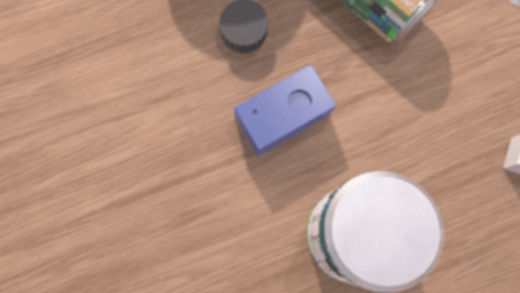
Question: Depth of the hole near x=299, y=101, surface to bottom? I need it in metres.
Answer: 0.005

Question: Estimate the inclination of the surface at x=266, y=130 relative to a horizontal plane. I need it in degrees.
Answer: 0

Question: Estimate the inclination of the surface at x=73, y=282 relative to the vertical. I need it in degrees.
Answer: 90

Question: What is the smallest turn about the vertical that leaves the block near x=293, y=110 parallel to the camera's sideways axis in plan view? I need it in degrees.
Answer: 30

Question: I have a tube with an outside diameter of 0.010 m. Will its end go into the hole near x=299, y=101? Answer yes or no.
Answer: Yes

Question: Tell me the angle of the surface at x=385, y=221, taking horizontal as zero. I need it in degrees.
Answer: 0

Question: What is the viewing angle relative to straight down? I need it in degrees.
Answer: 10

